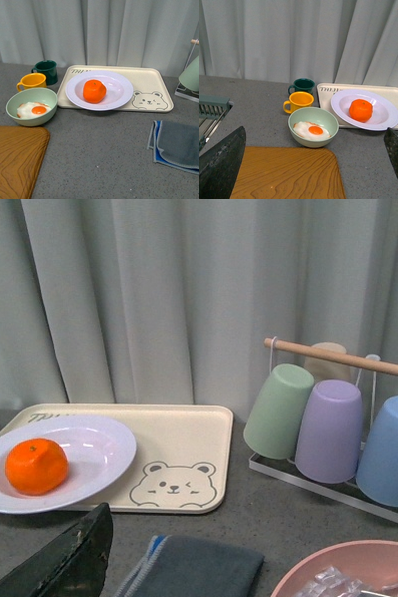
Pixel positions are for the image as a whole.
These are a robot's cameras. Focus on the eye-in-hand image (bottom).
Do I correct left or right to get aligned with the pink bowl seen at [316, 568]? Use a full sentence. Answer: To line up with the pink bowl seen at [316, 568], the gripper must shift right.
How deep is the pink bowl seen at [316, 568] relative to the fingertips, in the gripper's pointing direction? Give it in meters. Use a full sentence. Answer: The remaining forward travel before the fingers are even with the pink bowl seen at [316, 568] is 0.146 m.
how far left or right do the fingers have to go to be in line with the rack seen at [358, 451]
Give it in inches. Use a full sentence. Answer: The horizontal offset in the image from the tool tip to the rack seen at [358, 451] is 5.2 in right.
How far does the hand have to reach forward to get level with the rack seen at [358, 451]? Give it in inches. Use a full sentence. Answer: The along-axis distance from the fingertips to the rack seen at [358, 451] works out to 12.3 in.
